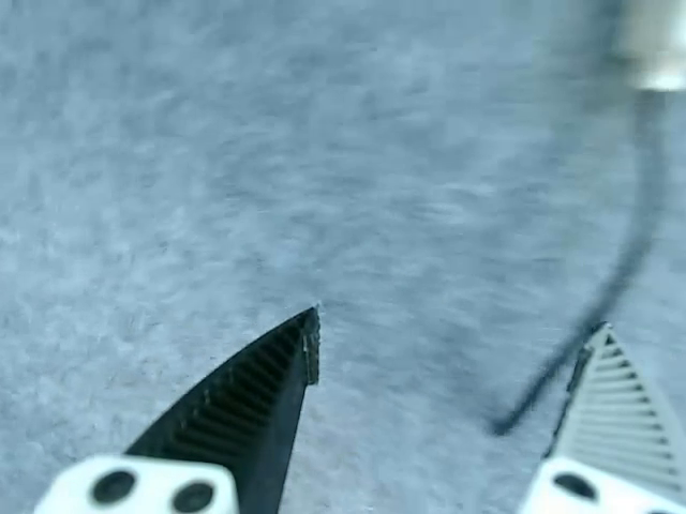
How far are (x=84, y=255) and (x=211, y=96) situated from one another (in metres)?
0.079

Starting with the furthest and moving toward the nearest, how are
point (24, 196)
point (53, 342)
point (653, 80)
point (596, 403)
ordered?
point (53, 342) > point (24, 196) > point (653, 80) > point (596, 403)

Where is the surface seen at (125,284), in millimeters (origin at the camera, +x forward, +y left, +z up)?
(183, 81, -10)

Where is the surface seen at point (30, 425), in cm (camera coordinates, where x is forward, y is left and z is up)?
(21.3, 13.7, -7.4)

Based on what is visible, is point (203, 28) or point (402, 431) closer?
point (203, 28)

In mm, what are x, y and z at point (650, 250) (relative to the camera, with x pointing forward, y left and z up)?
(152, -96, 3)

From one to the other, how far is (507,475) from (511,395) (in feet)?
0.118

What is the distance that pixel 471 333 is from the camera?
6.71 inches

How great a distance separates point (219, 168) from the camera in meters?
0.163

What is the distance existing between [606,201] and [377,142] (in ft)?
0.236

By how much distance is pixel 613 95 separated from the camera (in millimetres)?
138

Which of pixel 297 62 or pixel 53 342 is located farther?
pixel 53 342

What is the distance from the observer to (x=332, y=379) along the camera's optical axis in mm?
185

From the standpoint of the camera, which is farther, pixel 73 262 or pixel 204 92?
pixel 73 262

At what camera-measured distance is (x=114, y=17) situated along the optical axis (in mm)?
151

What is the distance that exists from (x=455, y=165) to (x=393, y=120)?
0.078 ft

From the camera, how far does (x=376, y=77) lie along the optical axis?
14.6cm

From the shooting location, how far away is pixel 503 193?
0.499 ft

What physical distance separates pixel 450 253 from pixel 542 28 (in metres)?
0.070

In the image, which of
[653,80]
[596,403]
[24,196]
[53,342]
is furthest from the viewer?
[53,342]

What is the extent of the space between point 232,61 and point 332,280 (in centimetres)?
7.8

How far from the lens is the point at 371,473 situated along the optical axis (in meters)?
0.198

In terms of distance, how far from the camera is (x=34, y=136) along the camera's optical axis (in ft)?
0.551
